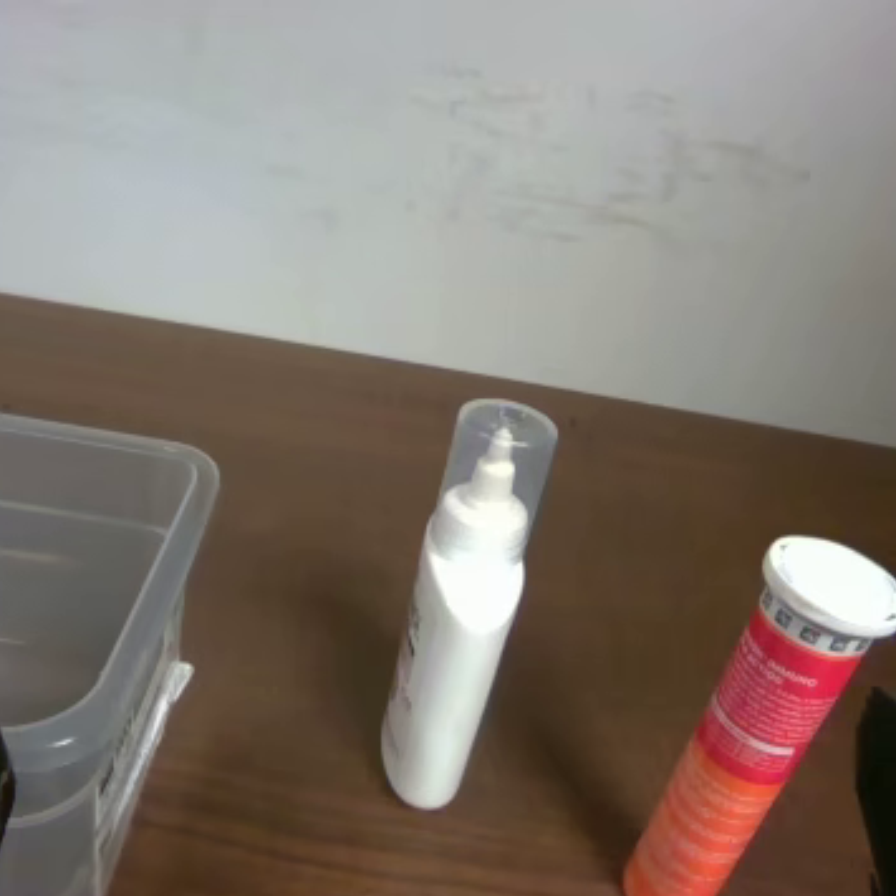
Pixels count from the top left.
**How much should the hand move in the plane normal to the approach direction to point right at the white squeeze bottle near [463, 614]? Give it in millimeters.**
18 mm right; 70 mm down.

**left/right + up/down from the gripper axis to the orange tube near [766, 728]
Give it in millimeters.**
96 mm right; 84 mm down.

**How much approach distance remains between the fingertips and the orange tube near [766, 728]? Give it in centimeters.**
9.3 cm.

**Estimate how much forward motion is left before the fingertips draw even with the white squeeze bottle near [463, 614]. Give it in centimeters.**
12.4 cm.

